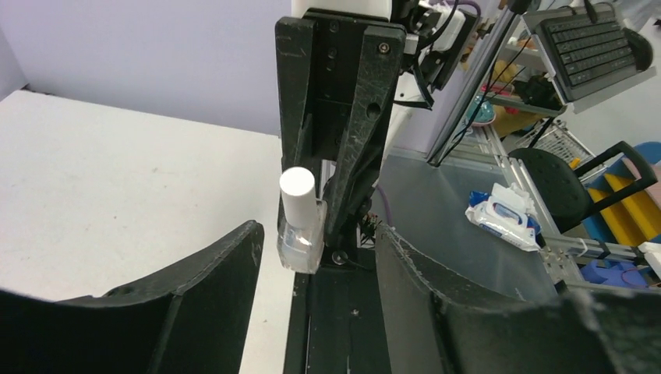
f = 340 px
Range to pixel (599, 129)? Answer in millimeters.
About 2241 mm.

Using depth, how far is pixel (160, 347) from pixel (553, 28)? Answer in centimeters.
About 72.5 cm.

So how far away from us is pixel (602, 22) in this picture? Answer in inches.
About 26.2 in.

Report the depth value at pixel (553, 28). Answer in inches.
About 22.5 in.

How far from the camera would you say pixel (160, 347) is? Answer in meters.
About 0.063 m.

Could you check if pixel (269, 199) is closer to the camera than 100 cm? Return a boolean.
True

